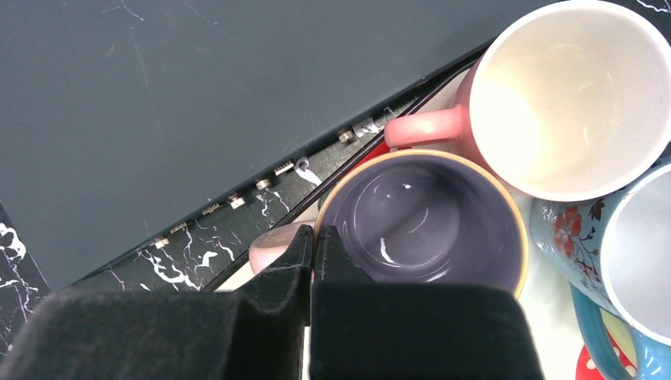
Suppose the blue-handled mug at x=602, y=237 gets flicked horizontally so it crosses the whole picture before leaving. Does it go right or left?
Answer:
Left
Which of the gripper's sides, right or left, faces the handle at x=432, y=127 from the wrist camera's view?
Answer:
Right
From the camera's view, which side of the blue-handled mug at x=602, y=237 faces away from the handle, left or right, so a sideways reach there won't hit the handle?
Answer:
Right
